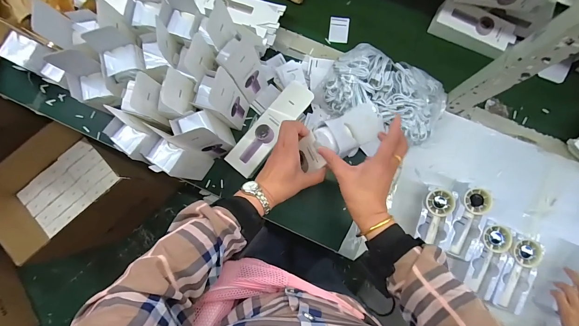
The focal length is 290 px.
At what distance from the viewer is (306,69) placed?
69.8 centimetres

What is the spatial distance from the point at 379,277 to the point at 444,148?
39.8 cm

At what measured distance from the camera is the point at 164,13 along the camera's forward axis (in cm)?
55.8

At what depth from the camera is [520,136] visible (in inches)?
26.25

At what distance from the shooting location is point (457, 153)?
66.9cm

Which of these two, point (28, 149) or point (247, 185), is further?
point (28, 149)

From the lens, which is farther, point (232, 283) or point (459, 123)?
point (459, 123)

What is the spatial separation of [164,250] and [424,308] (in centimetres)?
32.2

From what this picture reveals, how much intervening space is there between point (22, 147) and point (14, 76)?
1.413 feet

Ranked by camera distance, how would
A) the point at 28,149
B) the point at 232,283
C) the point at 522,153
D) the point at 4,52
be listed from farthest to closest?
1. the point at 28,149
2. the point at 522,153
3. the point at 4,52
4. the point at 232,283

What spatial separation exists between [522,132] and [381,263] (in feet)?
1.746

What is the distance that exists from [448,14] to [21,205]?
1606 mm

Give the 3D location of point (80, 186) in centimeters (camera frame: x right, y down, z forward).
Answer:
(-81.1, 9.3, 111.0)

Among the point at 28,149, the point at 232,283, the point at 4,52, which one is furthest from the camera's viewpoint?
the point at 28,149

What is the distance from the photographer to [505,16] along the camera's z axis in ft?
2.200

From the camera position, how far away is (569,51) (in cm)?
38.8

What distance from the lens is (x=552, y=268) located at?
0.630 meters

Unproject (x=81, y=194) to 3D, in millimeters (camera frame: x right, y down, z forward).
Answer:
(-804, 121, 1107)

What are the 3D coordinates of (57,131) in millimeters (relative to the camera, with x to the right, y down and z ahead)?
(-844, -116, 1043)

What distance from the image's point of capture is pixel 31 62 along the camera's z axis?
543mm

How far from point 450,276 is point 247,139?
1.471ft

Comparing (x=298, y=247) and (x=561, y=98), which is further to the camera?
(x=298, y=247)

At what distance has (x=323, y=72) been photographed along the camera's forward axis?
2.284ft
